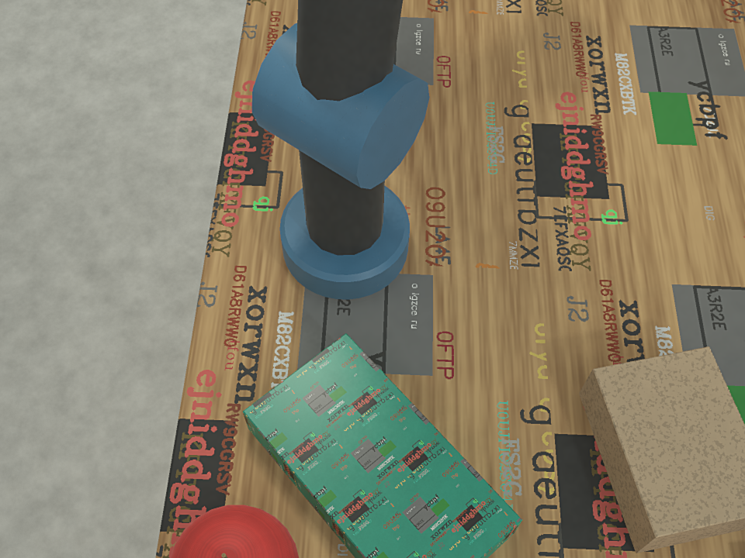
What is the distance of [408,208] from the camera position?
712mm

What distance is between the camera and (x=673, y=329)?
2.154ft

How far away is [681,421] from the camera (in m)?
0.57

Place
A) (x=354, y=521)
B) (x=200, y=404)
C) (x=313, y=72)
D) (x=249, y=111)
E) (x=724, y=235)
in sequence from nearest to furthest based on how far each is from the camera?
(x=313, y=72) < (x=354, y=521) < (x=200, y=404) < (x=724, y=235) < (x=249, y=111)

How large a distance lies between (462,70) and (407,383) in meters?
0.32

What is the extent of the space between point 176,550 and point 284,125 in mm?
268

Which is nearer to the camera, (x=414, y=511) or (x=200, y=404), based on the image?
(x=414, y=511)

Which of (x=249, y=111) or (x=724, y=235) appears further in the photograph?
(x=249, y=111)

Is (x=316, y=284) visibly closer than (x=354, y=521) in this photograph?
No

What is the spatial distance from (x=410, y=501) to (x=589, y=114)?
0.41 m

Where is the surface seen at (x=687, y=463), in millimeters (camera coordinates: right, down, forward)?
(207, 122, 555)

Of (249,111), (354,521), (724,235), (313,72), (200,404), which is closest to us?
(313,72)

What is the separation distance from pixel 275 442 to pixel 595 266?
11.71 inches

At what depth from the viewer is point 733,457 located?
558 millimetres

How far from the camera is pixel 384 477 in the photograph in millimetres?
559

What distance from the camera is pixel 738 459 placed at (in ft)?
1.83

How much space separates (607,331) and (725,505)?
161mm

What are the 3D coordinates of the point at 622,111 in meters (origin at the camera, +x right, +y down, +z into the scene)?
(0.228, -0.153, 0.770)

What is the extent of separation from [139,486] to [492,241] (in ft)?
3.40

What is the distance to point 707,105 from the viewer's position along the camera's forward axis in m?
0.78

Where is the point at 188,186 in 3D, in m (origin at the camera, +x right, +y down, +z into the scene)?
(-0.401, -0.202, 1.839)

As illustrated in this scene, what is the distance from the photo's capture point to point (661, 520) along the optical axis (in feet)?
1.76

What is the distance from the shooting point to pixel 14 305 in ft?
5.53
